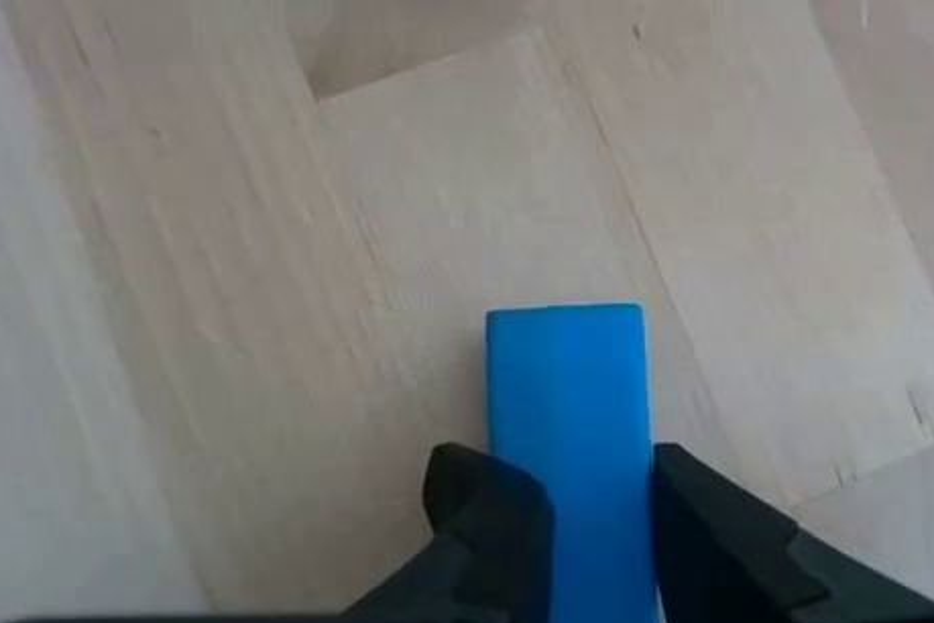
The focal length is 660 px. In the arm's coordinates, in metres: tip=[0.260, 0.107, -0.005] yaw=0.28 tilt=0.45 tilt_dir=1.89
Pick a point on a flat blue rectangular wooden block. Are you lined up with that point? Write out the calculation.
Flat blue rectangular wooden block: at (572, 440)
Where the gripper would land: (610, 475)
Error right in the image ≈ -0.007 m
Error up in the image ≈ 0.006 m
Image right, in the arm's axes = (cos(yaw), sin(yaw)) = (cos(0.28), sin(0.28)) = (0.961, 0.276)
Image up, in the arm's axes = (-sin(yaw), cos(yaw)) = (-0.276, 0.961)
Move = error right · image right + error up · image up = -0.007 · (0.961, 0.276) + 0.006 · (-0.276, 0.961) = (-0.008, 0.004) m
New position = tip + move = (0.260, 0.107) + (-0.008, 0.004) = (0.252, 0.111) m
Length of the move = √((-0.008)² + 0.004²) = 0.009 m
Lined up (within 0.02 m)? 0.009 < 0.02, so yes
